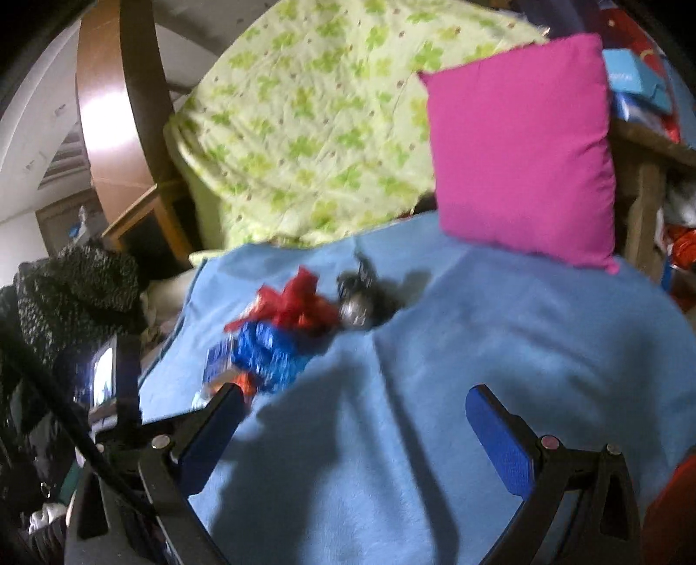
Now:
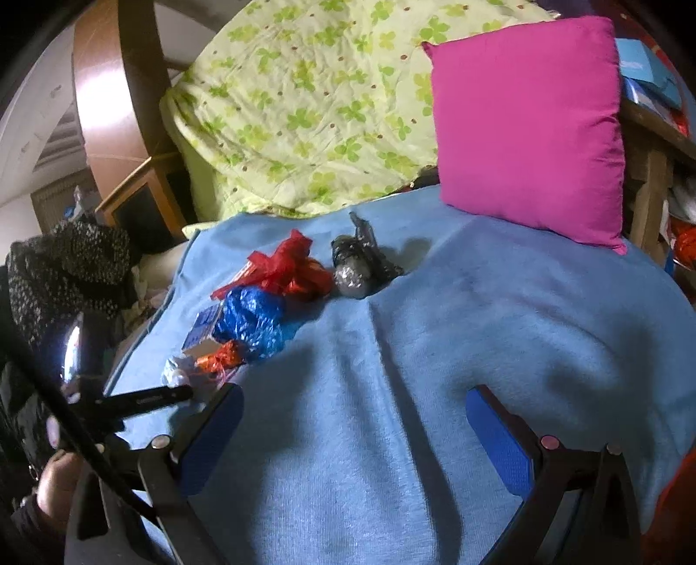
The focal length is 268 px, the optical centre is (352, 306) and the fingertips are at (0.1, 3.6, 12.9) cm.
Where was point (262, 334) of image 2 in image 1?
[276, 367]
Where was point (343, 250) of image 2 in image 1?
[348, 285]
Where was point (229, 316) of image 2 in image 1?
[244, 349]
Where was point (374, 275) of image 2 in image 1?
[377, 310]
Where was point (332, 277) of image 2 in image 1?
[338, 313]
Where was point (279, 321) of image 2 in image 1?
[292, 356]
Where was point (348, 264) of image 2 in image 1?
[353, 300]
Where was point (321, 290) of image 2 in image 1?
[329, 325]
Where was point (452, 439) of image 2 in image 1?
[450, 457]
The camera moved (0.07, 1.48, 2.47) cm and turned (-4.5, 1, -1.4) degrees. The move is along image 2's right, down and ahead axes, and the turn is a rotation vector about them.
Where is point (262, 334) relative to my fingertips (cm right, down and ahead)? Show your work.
Match in image 1: (276, 367)
Lens distortion: small
Without the rotation = (276, 367) rotated by (4.5, -1, 1.4) degrees = (271, 344)
Disparity in y = 344 - 334 = 10 px
Pixels from centre = 344 - 306 = 38 px
Depth = (focal length * move down - pixels from centre * move ahead) / disparity = (268 * 1.48 - 38 * 2.47) / 10 = (396.64 - 93.86) / 10 = 302.78 / 10 = 30.3 cm
Right of the camera ≈ -10.7 cm
Down from the camera ≈ 3.4 cm
From the fingertips = (right, down, depth) - fingertips = (-10.7, 3.4, 30.3) - (0.1, 3.6, 12.9) = (-10.8, -0.2, 17.4) cm
Between the fingers? no
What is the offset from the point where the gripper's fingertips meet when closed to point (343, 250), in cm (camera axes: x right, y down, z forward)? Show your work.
Match in image 1: (348, 285)
Lens distortion: too large to triangulate
Depth by eye ≈ 33.5 cm
Right of the camera = (x - centre x) * depth / focal length = (343 - 352) * 33.5 / 268 = -1.1 cm
Down from the camera = (y - centre y) * depth / focal length = (250 - 306) * 33.5 / 268 = -7.0 cm
From the fingertips = (right, down, depth) - fingertips = (-1.1, -7.0, 33.5) - (0.1, 3.6, 12.9) = (-1.2, -10.6, 20.6) cm
Between the fingers? no
